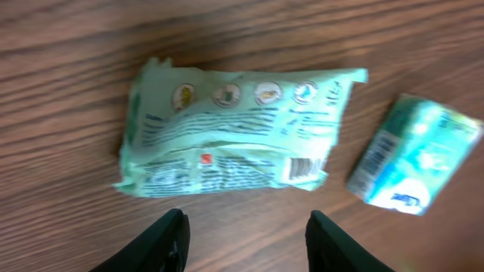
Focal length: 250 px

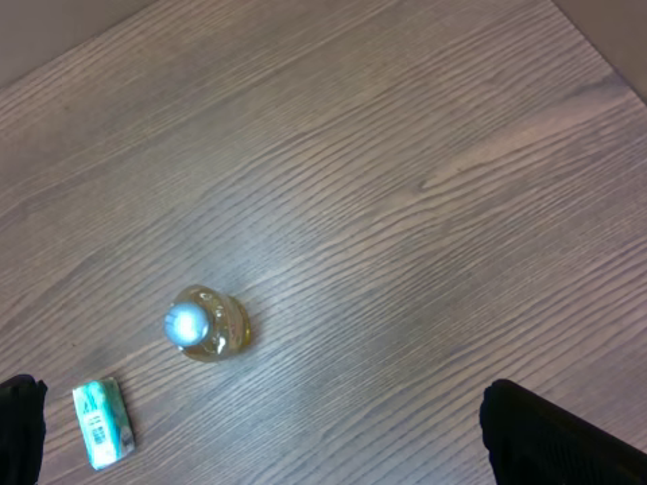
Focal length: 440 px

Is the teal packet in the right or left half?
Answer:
left
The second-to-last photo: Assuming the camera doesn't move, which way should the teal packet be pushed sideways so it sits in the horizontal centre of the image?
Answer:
left
